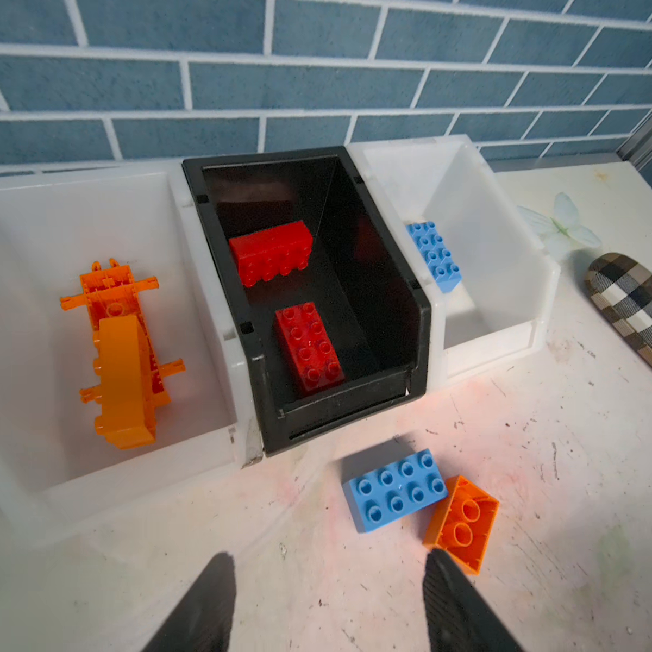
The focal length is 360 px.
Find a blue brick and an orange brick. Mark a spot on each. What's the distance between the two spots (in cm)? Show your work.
Blue brick: at (397, 490), depth ≈ 24.0 cm
Orange brick: at (462, 519), depth ≈ 23.9 cm
Difference across the image ≈ 4.6 cm
Depth difference = 24.0 - 23.9 = 0.1 cm
Distance = sqrt(difference across the image^2 + depth difference^2) = sqrt(4.6^2 + 0.1^2) = 4.6 cm
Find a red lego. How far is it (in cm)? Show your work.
Location: (299, 324)
Edge pixels: (289, 354), (329, 338)
Size in the image = sqrt((329 - 289)^2 + (354 - 338)^2) = 43 px
Real size ≈ 3.1 cm
Depth = focal length * real size / size in the image = 360 * 3.1 / 43 = 26.0 cm
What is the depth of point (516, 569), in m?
0.255
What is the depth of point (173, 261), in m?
0.286
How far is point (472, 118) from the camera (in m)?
0.406
